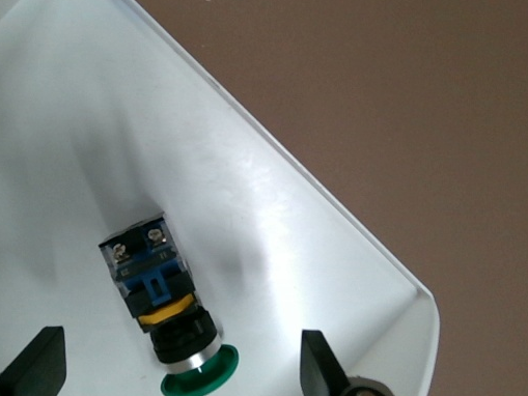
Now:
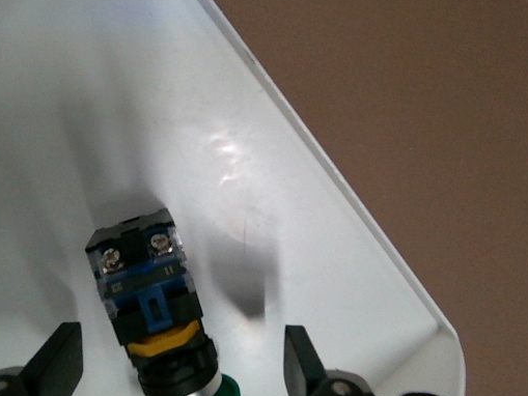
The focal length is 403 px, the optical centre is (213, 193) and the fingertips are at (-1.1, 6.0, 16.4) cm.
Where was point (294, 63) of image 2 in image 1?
[265, 81]
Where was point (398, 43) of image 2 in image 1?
[363, 47]
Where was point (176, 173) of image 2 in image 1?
[169, 183]
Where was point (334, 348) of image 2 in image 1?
[321, 317]
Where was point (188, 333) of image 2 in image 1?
[184, 304]
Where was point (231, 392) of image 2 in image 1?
[231, 354]
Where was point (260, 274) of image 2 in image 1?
[248, 256]
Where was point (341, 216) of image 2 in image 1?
[313, 202]
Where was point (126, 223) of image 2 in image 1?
[132, 225]
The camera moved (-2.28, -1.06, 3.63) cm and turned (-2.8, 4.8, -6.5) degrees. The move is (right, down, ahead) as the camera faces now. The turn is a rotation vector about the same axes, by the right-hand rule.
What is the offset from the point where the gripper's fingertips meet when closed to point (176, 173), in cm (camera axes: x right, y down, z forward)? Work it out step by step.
Same point in image 1: (169, 183)
Lens distortion: small
Corrected for the turn = (169, 183) rotated by (2.8, -4.8, 6.5) degrees = (137, 156)
Disparity in x = 137 - 176 = -39 px
Pixels from centre = 137 - 213 = -76 px
Depth = (focal length * move right - pixels from centre * move ahead) / disparity = (403 * (-2.28) - (-76) * 3.63) / (-39) = (-918.84 - (-275.88)) / (-39) = -642.96 / (-39) = 16.5 cm
Right of the camera = (x - centre x) * depth / focal length = (176 - 213) * 16.5 / 403 = -1.5 cm
Down from the camera = (y - centre y) * depth / focal length = (173 - 193) * 16.5 / 403 = -0.8 cm
From the fingertips = (right, down, depth) - fingertips = (-1.5, -0.8, 16.5) - (-1.1, 6.0, 16.4) = (-0.4, -6.8, 0.1) cm
Between the fingers? no
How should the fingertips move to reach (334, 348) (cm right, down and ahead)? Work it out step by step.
Same point in image 1: (321, 317)
Lens distortion: small
Corrected for the turn = (321, 317) rotated by (2.8, -4.8, 6.5) degrees = (271, 303)
Disparity in x = 271 - 334 = -63 px
Pixels from centre = 271 - 213 = 58 px
Depth = (focal length * move right - pixels from centre * move ahead) / disparity = (403 * (-2.28) - 58 * 3.63) / (-63) = (-918.84 - 210.54) / (-63) = -1129.38 / (-63) = 17.9 cm
Right of the camera = (x - centre x) * depth / focal length = (334 - 213) * 17.9 / 403 = 5.4 cm
Down from the camera = (y - centre y) * depth / focal length = (348 - 193) * 17.9 / 403 = 6.9 cm
From the fingertips = (right, down, depth) - fingertips = (5.4, 6.9, 17.9) - (-1.1, 6.0, 16.4) = (6.5, 0.9, 1.5) cm
Between the fingers? no
